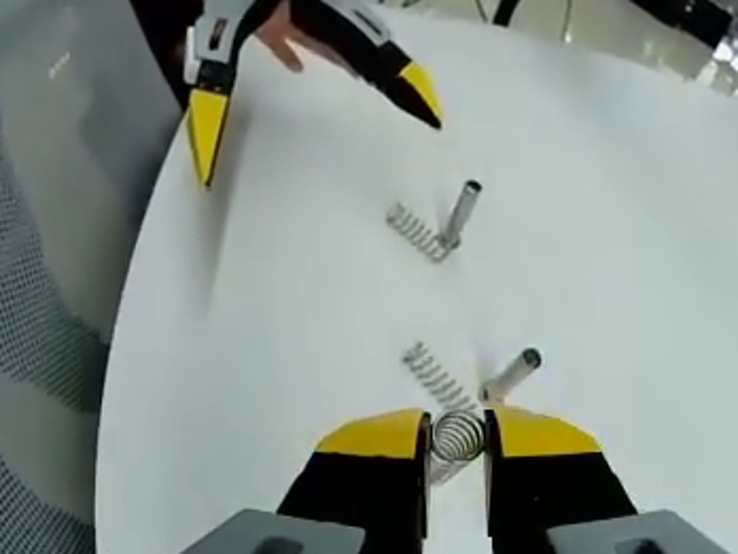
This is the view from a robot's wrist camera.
In three-dimensional space, how far apart are pixel 124,15 and pixel 637,96? -> Just about 0.651 m.
Kindly provide the distance between pixel 221,436 and pixel 387,156. -> Estimated: 0.252 m.
Please report the distance between the lens and pixel 387,156. -> Roughly 0.364 m.
What's the z-distance of pixel 270,26 from the camera? -> The camera is 0.293 m from pixel 270,26.
How far from the camera would you say pixel 637,96 is? -> 0.534 m or so.
What is the true 3D distance from pixel 423,209 to pixel 92,465? -> Roughly 0.305 m.
how far past pixel 221,436 is pixel 124,15, depth-wise -> By about 0.051 m.
Which has more distance from the camera: pixel 92,465 or pixel 423,209? -> Pixel 423,209 is further away.
